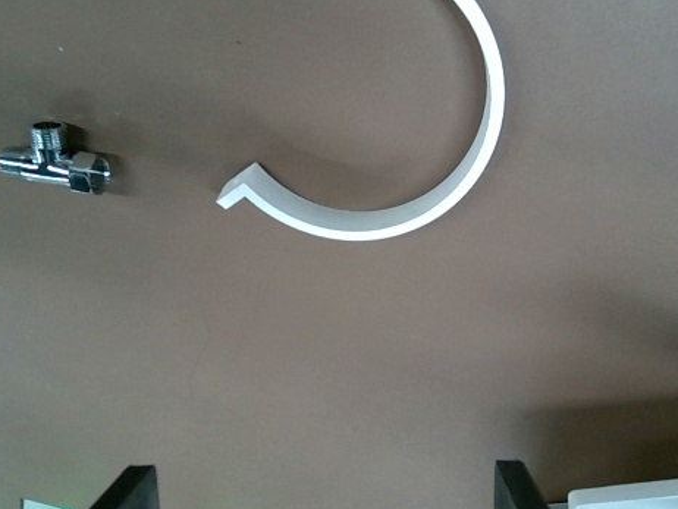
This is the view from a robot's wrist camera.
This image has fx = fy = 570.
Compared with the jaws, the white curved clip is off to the left.
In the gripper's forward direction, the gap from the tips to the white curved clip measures 185 mm.
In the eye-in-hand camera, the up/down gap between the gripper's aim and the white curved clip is 70 mm up.
